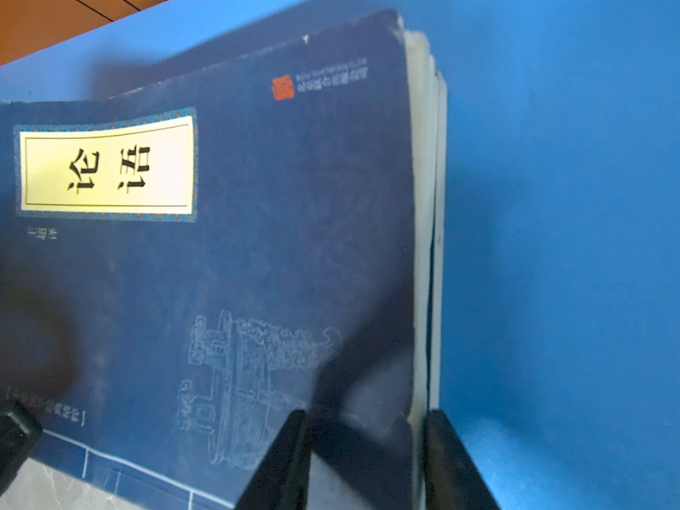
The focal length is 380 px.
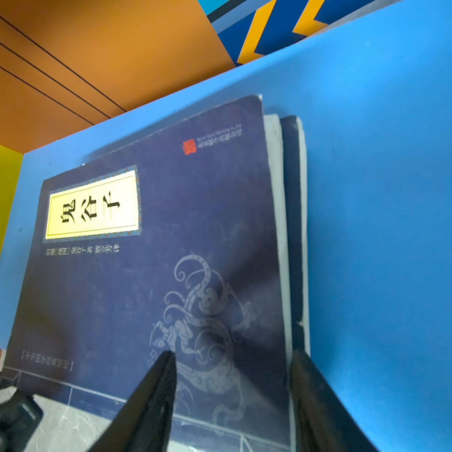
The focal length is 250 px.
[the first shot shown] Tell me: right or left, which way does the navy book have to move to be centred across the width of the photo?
right

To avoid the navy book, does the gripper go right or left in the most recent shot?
right

